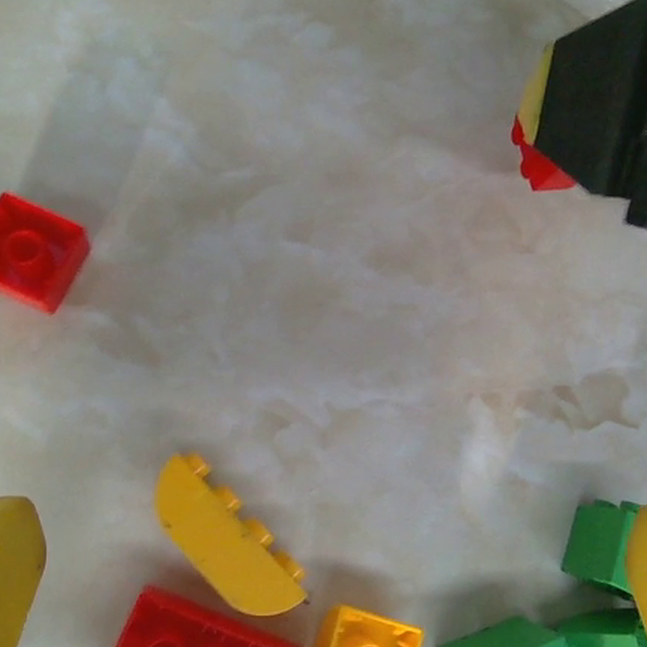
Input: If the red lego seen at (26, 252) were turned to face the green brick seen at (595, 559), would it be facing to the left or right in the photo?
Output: right
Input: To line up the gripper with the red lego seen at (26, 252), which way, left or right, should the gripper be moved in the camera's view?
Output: left
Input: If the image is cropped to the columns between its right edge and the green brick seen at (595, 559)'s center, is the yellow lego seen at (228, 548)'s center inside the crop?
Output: no
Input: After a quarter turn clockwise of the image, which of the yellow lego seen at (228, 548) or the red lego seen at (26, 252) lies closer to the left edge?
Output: the yellow lego
